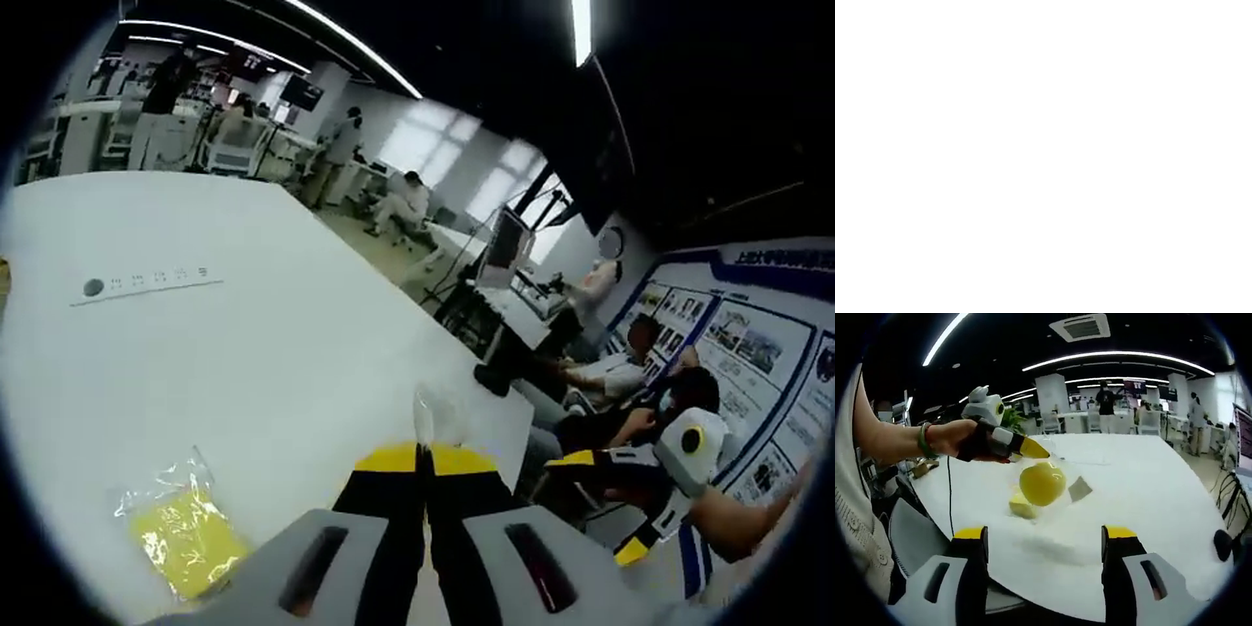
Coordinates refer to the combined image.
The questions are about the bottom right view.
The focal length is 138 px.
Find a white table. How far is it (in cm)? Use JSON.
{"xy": [1148, 495], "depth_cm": 33.4}
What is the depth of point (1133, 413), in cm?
259.1
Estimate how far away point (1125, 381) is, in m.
2.373
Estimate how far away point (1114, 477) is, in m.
0.468
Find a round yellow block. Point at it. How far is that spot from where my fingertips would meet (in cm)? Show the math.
Where the fingertips would meet: pixel (1056, 524), depth ≈ 12.8 cm
Round yellow block: pixel (1042, 483), depth ≈ 22.6 cm
Forward = object depth - fingertip depth = 22.6 - 12.8 = 9.8 cm
Right of the fingertips ≈ -1.4 cm
Down from the fingertips ≈ -3.0 cm
Distance = sqrt(forward^2 + right^2 + down^2) = sqrt(9.8^2 + (-1.4)^2 + (-3.0)^2) = 10.3 cm
